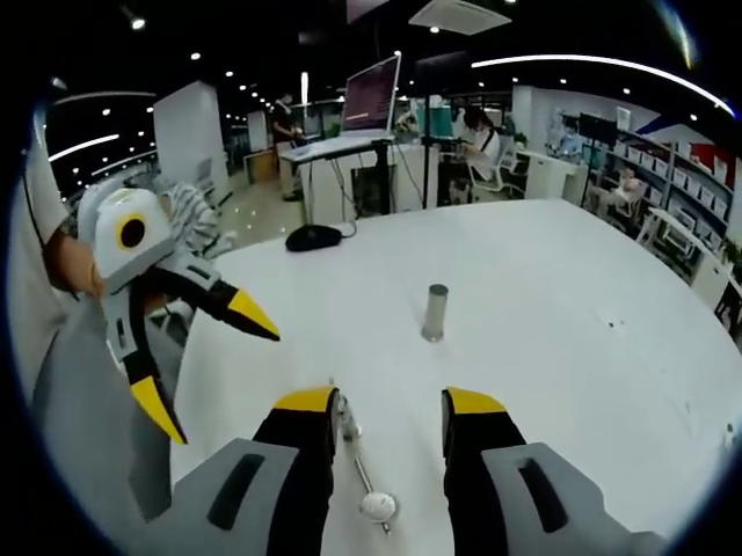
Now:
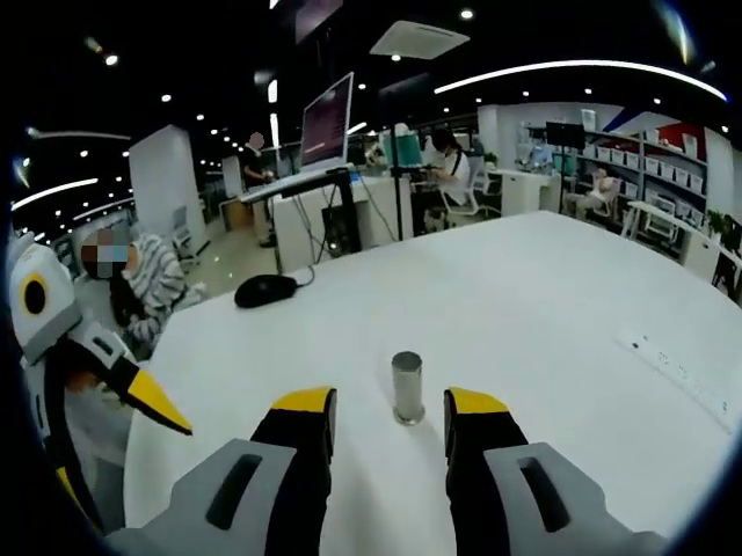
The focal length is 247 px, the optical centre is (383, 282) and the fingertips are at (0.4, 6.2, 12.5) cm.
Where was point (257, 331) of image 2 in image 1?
[306, 274]
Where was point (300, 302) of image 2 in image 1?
[343, 252]
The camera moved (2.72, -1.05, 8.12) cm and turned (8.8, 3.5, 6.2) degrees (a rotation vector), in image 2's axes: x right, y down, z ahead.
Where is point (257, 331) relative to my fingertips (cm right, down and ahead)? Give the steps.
Same point in image 1: (306, 274)
Lens distortion: too large to triangulate
Depth by eye ≈ 29.2 cm
Right of the camera ≈ -16.6 cm
Down from the camera ≈ 6.5 cm
Offset = (right, down, depth) - fingertips = (-16.6, 6.5, 29.2) - (0.4, 6.2, 12.5) = (-17.0, 0.3, 16.7) cm
Between the fingers? no
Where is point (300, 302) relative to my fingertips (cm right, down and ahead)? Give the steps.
Same point in image 1: (343, 252)
Lens distortion: too large to triangulate
Depth by eye ≈ 35.1 cm
Right of the camera ≈ -12.2 cm
Down from the camera ≈ 3.0 cm
Offset = (right, down, depth) - fingertips = (-12.2, 3.0, 35.1) - (0.4, 6.2, 12.5) = (-12.6, -3.2, 22.6) cm
Between the fingers? no
